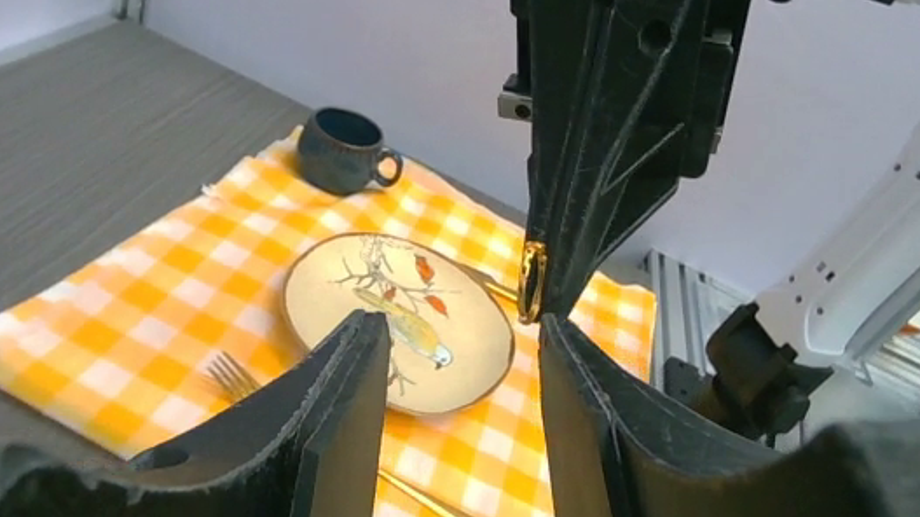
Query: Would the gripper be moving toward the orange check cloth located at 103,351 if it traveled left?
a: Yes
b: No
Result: a: Yes
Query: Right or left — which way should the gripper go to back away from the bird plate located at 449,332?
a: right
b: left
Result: a: right
